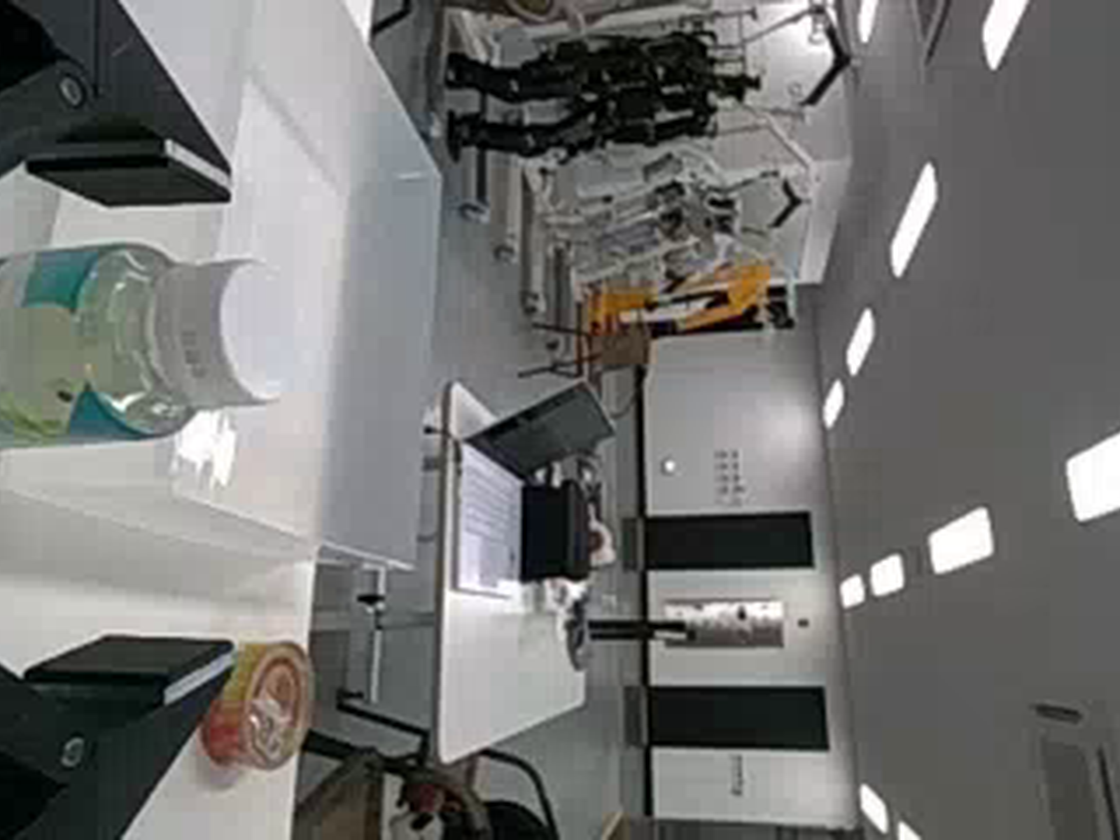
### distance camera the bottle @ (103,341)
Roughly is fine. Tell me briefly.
About 192 millimeters.

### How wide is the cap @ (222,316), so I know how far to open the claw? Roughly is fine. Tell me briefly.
36 millimeters or so.

